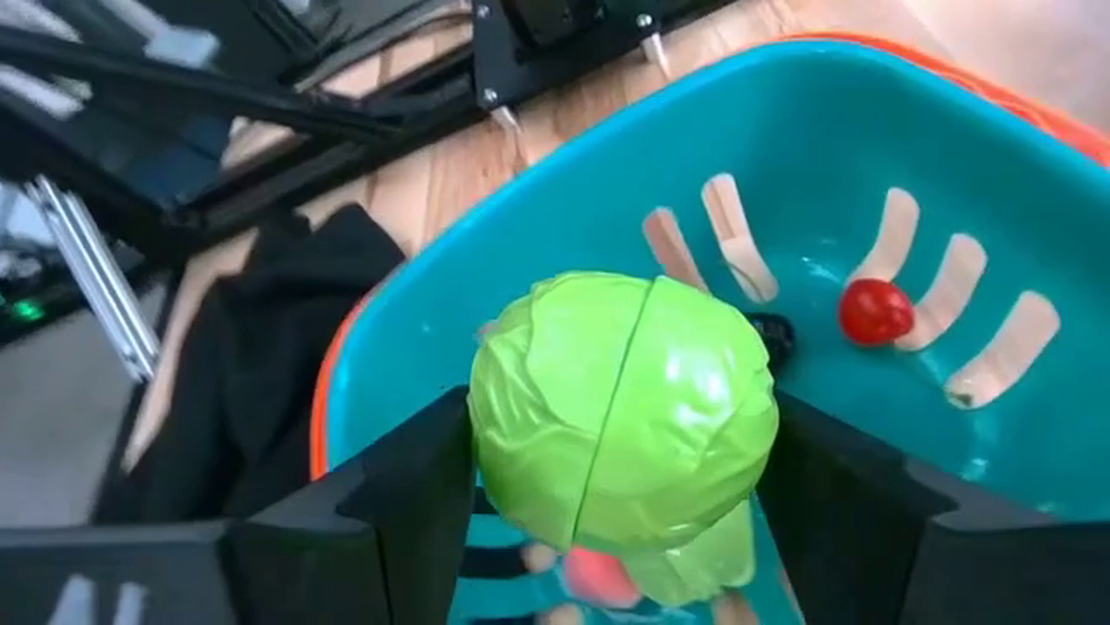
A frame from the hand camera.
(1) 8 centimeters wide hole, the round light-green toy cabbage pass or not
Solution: Yes.
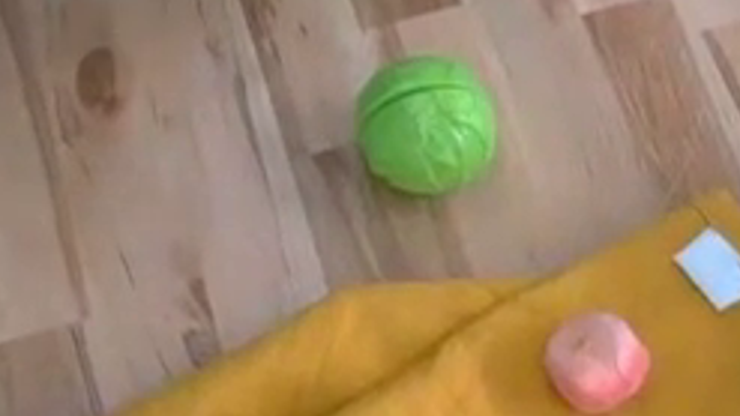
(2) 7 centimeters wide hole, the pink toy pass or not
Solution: Yes.
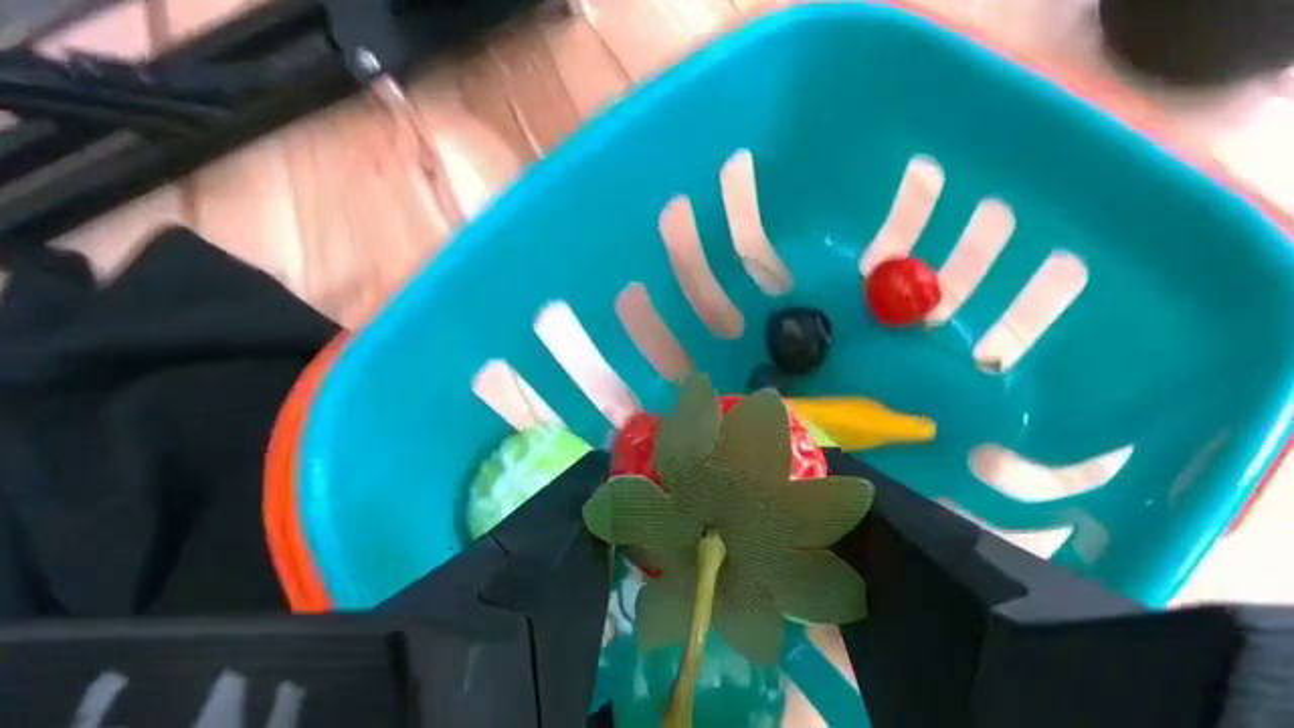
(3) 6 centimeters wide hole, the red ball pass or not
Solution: Yes.
